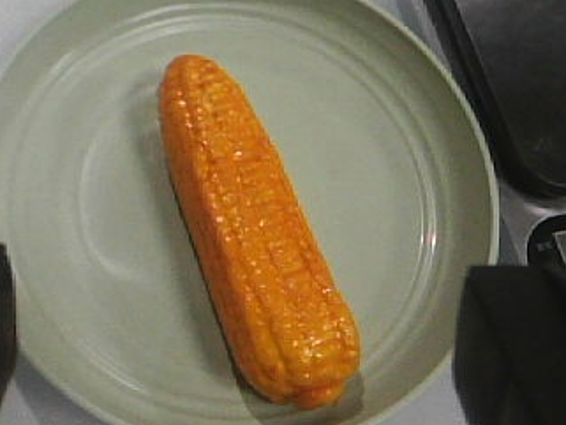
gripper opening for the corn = 39 mm
